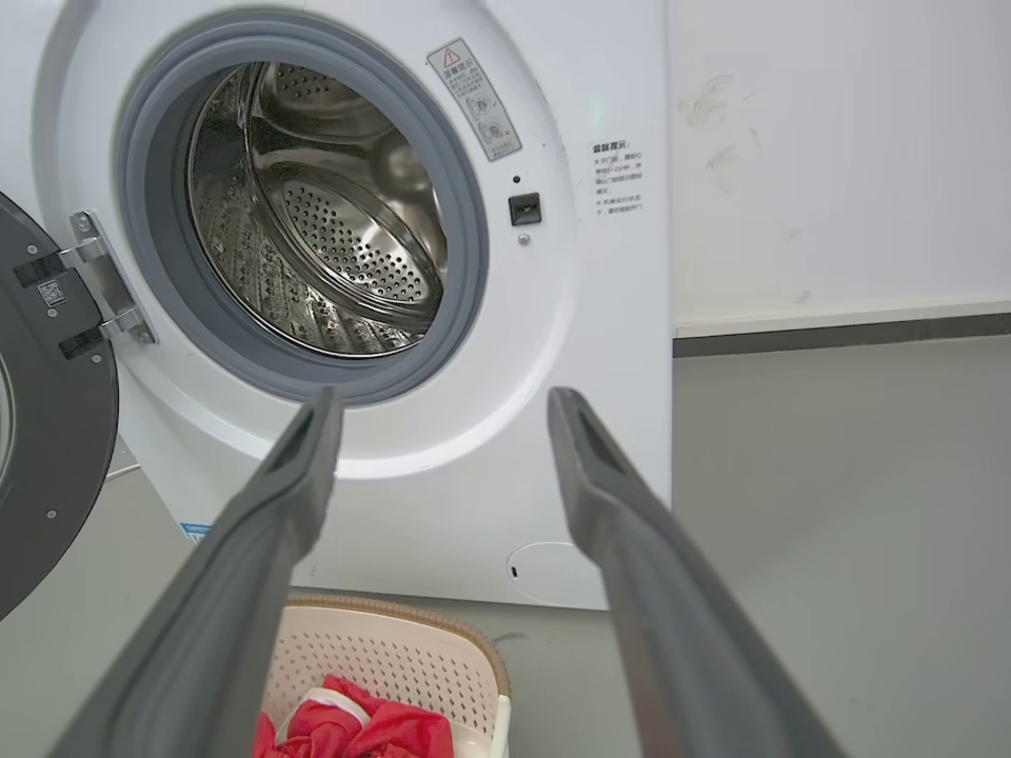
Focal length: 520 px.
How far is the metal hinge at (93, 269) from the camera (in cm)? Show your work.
Actual size ≈ 11.6 cm
Edges: (70, 224), (127, 333)
Size in the image = √((127 − 70)² + (333 − 224)²) = 123 px
Distance from the camera = focal length × actual size / size in the image = 520 × 11.6 / 123 = 49.0 cm
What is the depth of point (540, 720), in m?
0.535
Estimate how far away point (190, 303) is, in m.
0.528
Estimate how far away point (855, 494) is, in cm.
67.9
